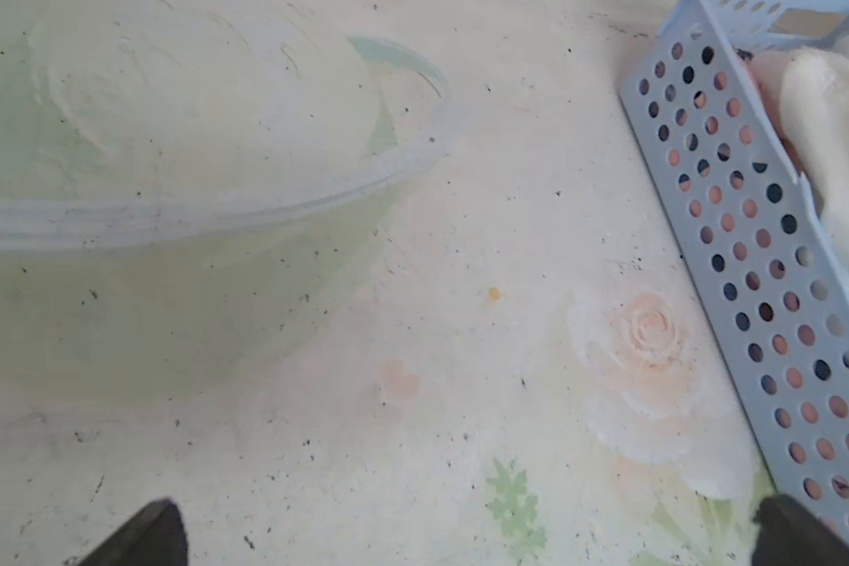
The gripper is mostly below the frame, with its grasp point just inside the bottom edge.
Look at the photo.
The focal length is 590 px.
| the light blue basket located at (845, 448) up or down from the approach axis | down |
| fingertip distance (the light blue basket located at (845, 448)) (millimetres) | 227 |
